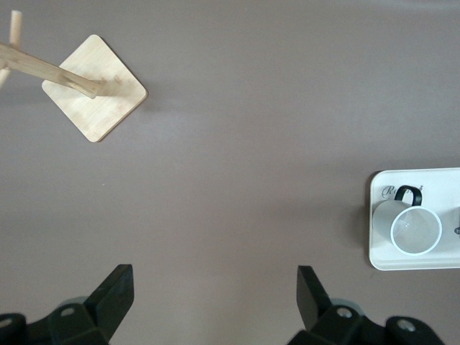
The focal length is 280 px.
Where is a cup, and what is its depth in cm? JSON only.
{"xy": [411, 226], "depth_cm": 58.2}
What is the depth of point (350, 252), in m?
0.610
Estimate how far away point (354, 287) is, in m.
0.619
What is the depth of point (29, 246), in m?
0.617
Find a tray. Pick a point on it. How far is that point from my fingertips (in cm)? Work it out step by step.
Where the fingertips would meet: pixel (214, 280), depth ≈ 16.4 cm
Tray: pixel (438, 183), depth ≈ 58.7 cm
Ahead = object depth - fingertip depth = 58.7 - 16.4 = 42.3 cm
Right of the fingertips ≈ 45.0 cm
Down from the fingertips ≈ -4.5 cm
Straight-line distance = √(ahead² + right² + down²) = √(42.3² + 45.0² + (-4.5)²) = 61.9 cm
